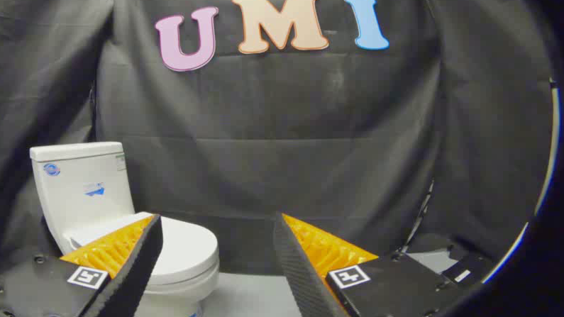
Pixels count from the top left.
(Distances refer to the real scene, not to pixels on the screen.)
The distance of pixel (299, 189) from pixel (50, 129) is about 105 cm.
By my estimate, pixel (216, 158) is 88 cm from the camera.
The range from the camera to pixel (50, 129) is 57 cm.
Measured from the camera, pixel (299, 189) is 90 cm away.
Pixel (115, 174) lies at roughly 70 cm from the camera.
